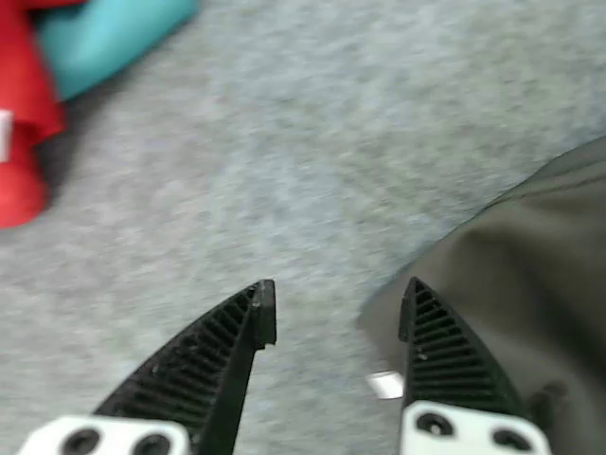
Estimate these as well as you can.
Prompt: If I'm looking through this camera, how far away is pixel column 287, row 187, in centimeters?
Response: around 17 cm

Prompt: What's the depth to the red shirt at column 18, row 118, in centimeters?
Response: around 13 cm

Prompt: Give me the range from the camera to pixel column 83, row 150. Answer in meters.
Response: around 0.16 m

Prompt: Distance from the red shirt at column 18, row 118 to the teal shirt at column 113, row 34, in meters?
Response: around 0.04 m

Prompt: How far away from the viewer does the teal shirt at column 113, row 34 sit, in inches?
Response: around 5 in

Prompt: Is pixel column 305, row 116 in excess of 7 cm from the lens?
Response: yes

